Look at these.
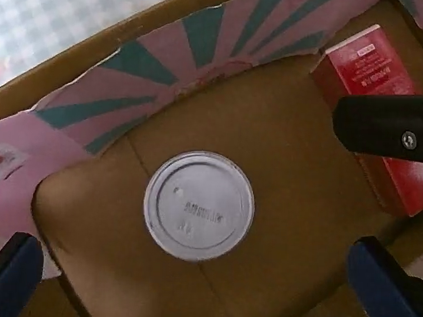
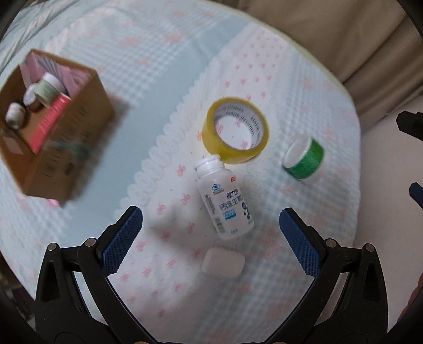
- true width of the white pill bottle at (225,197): 0.044 m
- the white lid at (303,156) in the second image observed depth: 0.202 m
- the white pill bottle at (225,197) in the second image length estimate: 0.102 m
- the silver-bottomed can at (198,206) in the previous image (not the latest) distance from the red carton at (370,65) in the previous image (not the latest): 0.118 m
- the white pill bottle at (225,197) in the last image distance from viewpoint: 0.174 m
